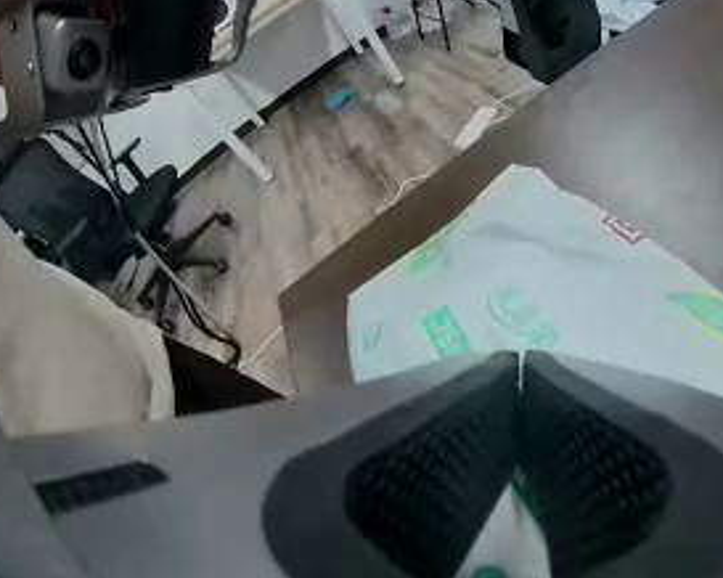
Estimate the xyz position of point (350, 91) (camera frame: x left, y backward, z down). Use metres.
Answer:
(0.129, -2.388, -1.206)

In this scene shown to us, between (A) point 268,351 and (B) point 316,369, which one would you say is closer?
(B) point 316,369

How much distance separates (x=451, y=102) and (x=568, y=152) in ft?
5.568

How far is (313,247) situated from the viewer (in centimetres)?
170.7

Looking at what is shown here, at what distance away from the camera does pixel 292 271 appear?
1.710 metres

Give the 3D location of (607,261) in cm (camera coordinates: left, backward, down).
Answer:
(-8.3, -12.1, -0.6)

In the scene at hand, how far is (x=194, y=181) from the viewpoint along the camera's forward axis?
2999mm

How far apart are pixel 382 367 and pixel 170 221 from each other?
3.012 m

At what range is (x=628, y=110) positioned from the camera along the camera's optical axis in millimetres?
183

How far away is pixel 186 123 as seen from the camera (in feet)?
9.136

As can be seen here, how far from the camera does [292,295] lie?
287 mm

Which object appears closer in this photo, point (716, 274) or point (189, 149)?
point (716, 274)

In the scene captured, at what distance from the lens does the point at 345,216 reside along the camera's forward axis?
1.697 meters

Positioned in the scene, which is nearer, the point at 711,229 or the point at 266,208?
the point at 711,229

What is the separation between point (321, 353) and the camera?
0.244 metres

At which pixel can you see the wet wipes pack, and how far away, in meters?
(576, 266), 0.122 meters

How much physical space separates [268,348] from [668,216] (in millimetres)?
1515

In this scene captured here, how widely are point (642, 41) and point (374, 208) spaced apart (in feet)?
4.653
